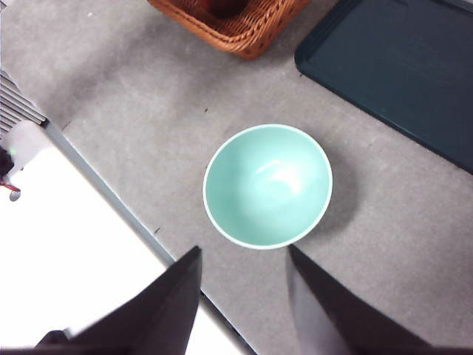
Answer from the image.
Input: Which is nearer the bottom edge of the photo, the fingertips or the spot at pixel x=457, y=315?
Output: the spot at pixel x=457, y=315
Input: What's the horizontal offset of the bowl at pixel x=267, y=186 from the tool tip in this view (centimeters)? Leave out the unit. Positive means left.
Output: -2.7
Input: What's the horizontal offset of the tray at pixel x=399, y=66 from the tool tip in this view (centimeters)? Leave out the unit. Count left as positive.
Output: -16.8
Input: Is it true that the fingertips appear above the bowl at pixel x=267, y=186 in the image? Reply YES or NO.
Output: NO
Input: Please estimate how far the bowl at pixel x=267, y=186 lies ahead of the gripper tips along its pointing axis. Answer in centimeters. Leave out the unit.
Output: 22.5
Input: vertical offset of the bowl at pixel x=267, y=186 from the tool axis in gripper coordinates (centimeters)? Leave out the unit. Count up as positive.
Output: -6.7
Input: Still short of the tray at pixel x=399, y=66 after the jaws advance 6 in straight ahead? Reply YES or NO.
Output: YES
